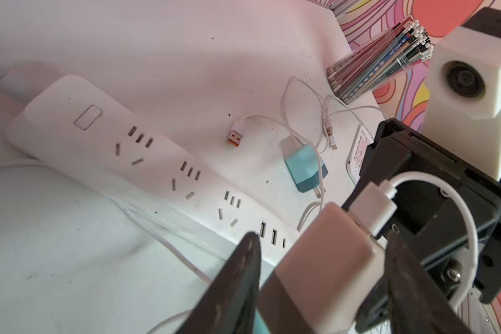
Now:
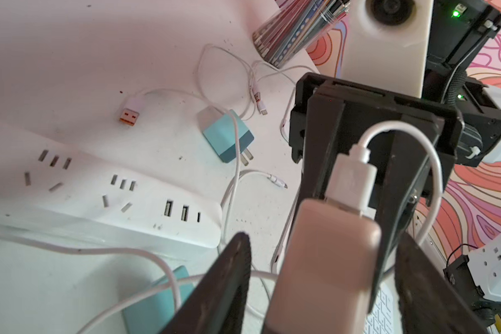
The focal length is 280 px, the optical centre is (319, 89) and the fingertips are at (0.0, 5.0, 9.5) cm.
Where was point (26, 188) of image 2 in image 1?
[172, 192]
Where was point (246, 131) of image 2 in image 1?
[322, 165]
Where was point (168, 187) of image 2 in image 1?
[262, 210]
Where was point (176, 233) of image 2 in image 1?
[267, 255]
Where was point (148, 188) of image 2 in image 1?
[249, 208]
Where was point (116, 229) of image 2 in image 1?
[226, 241]
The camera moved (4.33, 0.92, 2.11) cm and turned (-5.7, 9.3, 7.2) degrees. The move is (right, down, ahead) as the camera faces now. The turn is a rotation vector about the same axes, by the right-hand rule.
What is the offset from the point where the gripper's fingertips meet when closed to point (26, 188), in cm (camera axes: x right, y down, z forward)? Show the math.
In image 1: (172, 192)
Lens distortion: small
With the camera's turn undone = (172, 192) rotated by (5.7, -9.3, -7.2) degrees = (129, 191)
Parallax in x = 129 − 26 = 103 px
Pixels from centre = 129 − 319 = -190 px
Depth = (focal length × move right − pixels from centre × move ahead) ÷ parallax = (280 × 4.33 − (-190) × 2.11) ÷ 103 = (1212.4 − (-400.9)) ÷ 103 = 1613.3 ÷ 103 = 15.7 cm
Right of the camera ≈ -16.5 cm
Down from the camera ≈ 5.2 cm
Offset = (right, down, depth) − fingertips = (-16.5, 5.2, 15.7) − (0.0, 5.0, 9.5) = (-16.5, 0.2, 6.2) cm
Between the fingers? no
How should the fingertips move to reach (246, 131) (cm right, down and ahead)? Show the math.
In image 1: (322, 165)
Lens distortion: small
With the camera's turn undone = (322, 165) rotated by (5.7, -9.3, -7.2) degrees = (284, 138)
Parallax in x = 284 − 246 = 38 px
Pixels from centre = 284 − 319 = -35 px
Depth = (focal length × move right − pixels from centre × move ahead) ÷ parallax = (280 × 4.33 − (-35) × 2.11) ÷ 38 = (1212.4 − (-73.85)) ÷ 38 = 1286.25 ÷ 38 = 33.8 cm
Right of the camera ≈ -8.8 cm
Down from the camera ≈ 4.8 cm
Offset = (right, down, depth) − fingertips = (-8.8, 4.8, 33.8) − (0.0, 5.0, 9.5) = (-8.8, -0.2, 24.3) cm
Between the fingers? no
